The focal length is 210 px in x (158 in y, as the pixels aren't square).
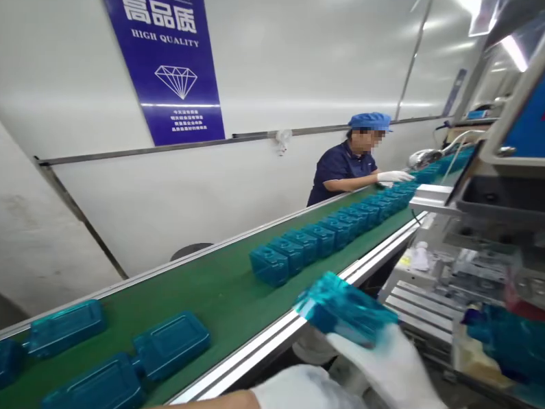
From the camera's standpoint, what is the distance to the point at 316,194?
5.340ft

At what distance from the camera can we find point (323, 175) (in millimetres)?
1453

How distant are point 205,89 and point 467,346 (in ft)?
5.464

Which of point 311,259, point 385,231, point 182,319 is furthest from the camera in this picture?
point 385,231

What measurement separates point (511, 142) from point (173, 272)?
710 millimetres

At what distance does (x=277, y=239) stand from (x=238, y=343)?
1.086 ft

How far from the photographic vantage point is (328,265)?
0.658 metres

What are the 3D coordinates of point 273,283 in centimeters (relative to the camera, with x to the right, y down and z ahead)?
(0.0, 27.4, 53.7)

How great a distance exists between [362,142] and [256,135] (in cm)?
83.1

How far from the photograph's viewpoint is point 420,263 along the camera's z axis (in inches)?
23.11

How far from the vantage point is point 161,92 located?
1.149 m

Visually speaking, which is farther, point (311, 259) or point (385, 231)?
point (385, 231)

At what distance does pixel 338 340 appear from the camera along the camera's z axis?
0.270m

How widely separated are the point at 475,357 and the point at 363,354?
167 mm

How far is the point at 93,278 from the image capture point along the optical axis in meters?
1.087

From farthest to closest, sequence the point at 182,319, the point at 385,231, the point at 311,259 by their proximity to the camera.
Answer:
the point at 385,231 > the point at 311,259 > the point at 182,319

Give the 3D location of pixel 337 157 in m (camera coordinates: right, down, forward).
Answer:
(0.386, -0.370, 1.396)

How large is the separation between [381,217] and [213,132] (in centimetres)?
123.4

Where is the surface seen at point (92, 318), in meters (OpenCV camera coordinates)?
(-0.407, 0.341, 0.410)

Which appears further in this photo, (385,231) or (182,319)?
(385,231)

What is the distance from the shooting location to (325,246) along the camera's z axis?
65.5cm

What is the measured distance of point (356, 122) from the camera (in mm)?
1336
